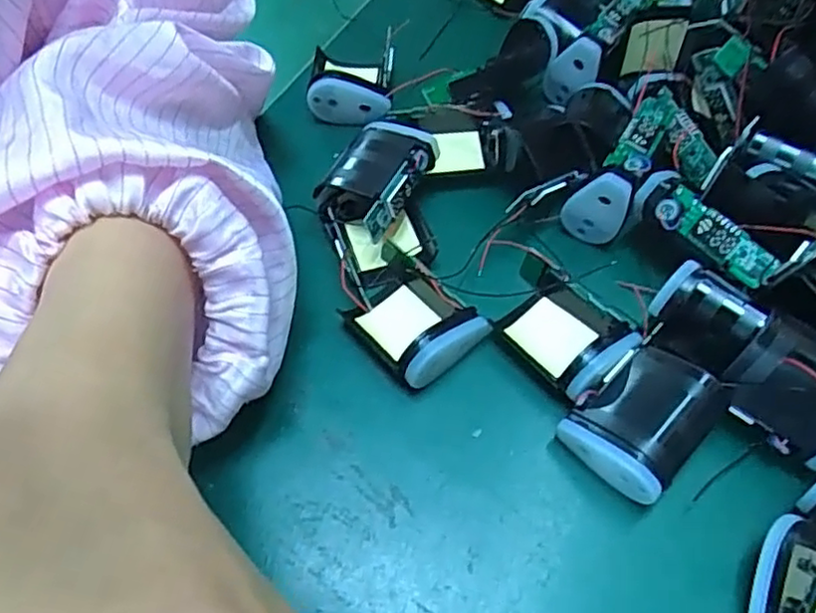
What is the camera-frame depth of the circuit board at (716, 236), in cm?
23.1
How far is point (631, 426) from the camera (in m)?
0.203
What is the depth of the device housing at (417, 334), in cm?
23.6
